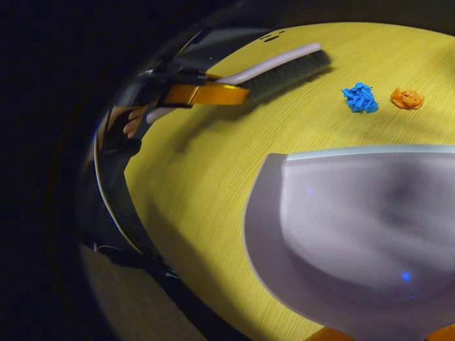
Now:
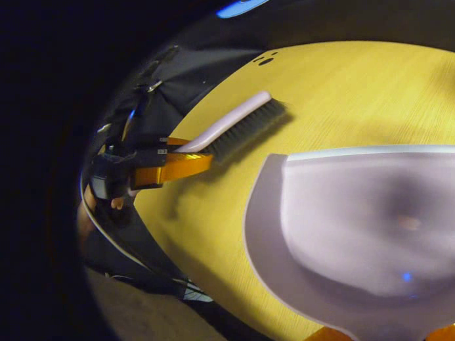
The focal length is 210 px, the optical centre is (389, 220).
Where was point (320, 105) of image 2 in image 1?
[319, 81]
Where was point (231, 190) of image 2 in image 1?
[223, 159]
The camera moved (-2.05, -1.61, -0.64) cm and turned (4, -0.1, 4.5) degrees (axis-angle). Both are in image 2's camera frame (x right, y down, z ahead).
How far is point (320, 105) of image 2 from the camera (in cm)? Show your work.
Same point in image 1: (319, 81)
Lens distortion: too large to triangulate
Depth by eye ≈ 26.5 cm
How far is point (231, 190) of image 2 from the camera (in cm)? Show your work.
Same point in image 1: (223, 159)
Lens distortion: too large to triangulate
Depth by eye ≈ 22.5 cm
